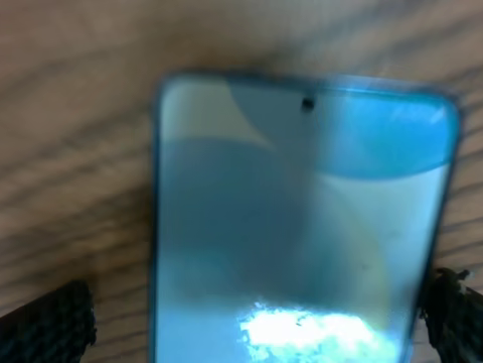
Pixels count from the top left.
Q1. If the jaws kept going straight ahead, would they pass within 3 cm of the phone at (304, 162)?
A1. no

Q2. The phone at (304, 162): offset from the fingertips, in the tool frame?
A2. right: 1.4 cm / up: 4.0 cm / forward: 0.5 cm

